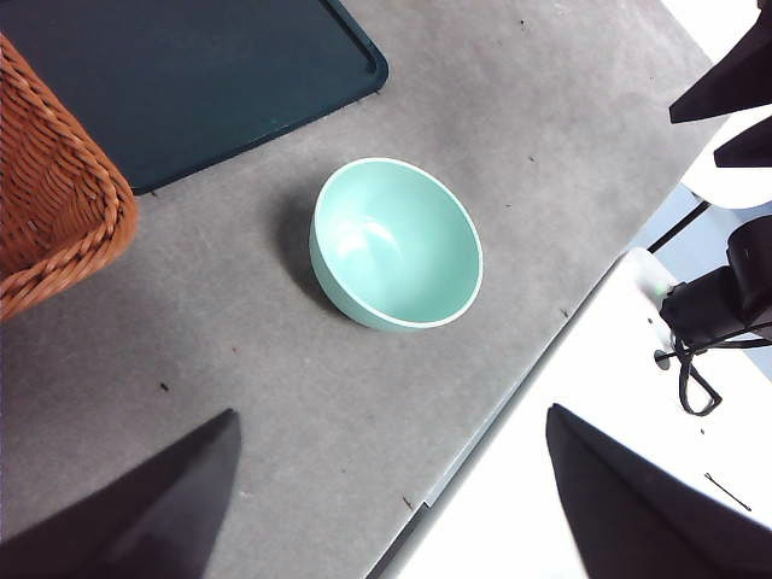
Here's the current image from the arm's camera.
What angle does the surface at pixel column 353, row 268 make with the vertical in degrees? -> 87
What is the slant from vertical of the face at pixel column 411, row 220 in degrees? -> 30
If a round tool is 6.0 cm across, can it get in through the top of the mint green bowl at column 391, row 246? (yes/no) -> yes
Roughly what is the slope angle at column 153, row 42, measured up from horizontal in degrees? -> 1
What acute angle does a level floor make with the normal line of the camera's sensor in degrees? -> 54
